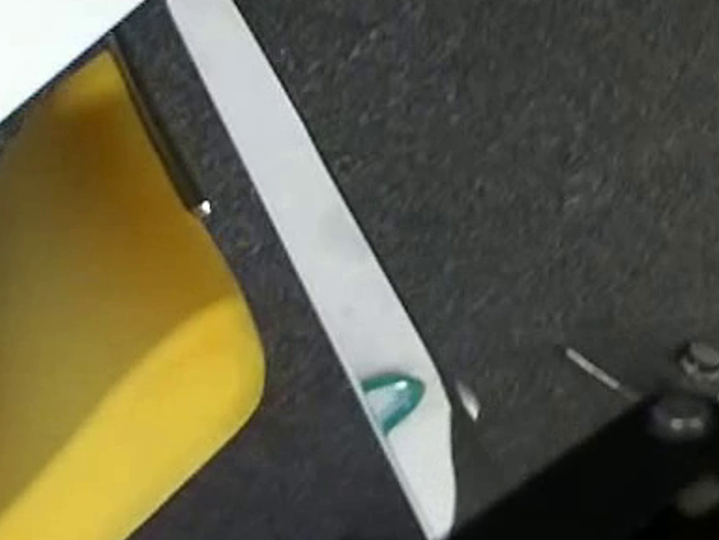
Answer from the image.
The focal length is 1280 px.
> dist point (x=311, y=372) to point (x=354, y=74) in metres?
0.48 metres.
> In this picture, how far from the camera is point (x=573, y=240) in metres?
1.86 metres.
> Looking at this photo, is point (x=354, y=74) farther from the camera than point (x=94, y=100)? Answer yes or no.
Yes.
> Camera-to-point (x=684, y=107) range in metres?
1.76 metres.
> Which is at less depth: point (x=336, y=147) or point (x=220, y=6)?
Point (x=220, y=6).
